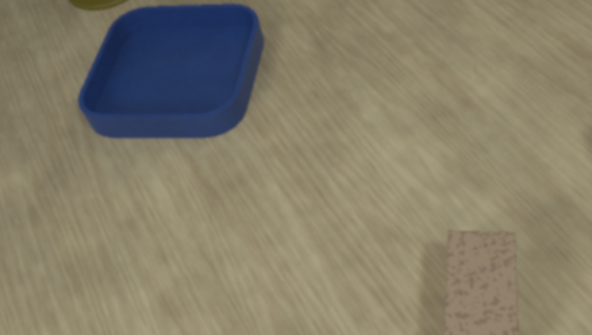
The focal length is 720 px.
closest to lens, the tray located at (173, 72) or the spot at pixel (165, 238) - the spot at pixel (165, 238)
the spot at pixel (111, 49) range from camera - 88 cm
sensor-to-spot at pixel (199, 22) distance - 90 cm
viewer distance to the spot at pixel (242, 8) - 87 cm
